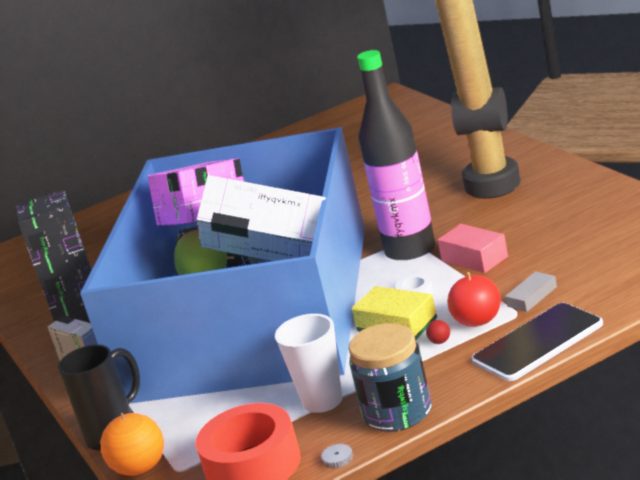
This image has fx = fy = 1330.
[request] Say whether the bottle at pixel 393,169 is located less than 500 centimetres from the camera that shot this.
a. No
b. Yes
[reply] b.
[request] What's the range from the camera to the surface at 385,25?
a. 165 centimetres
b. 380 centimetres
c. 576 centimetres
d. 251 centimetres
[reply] d.
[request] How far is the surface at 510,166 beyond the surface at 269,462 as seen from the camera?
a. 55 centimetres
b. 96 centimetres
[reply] a.
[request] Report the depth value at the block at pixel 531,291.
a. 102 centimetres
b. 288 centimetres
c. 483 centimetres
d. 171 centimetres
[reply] d.
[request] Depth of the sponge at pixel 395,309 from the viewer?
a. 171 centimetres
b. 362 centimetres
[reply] a.
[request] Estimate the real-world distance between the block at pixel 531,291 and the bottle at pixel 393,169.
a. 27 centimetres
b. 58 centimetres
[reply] a.
